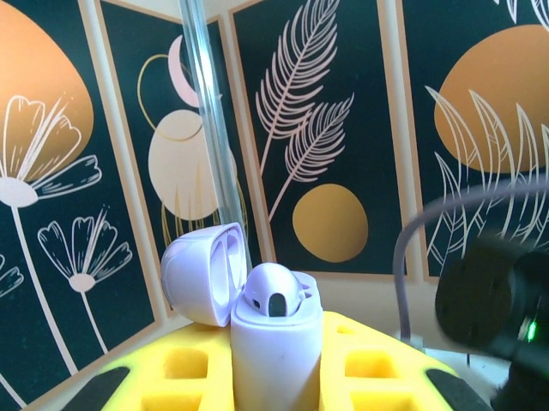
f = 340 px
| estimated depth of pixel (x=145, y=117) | 680 mm |
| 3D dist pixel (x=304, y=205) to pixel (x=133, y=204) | 362 mm |
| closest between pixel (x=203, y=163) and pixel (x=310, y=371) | pixel (x=310, y=371) |
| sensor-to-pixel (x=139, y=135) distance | 665 mm |
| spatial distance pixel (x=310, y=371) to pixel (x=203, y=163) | 782 mm |
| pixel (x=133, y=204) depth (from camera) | 645 mm |
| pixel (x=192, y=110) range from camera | 796 mm |
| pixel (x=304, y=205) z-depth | 777 mm |
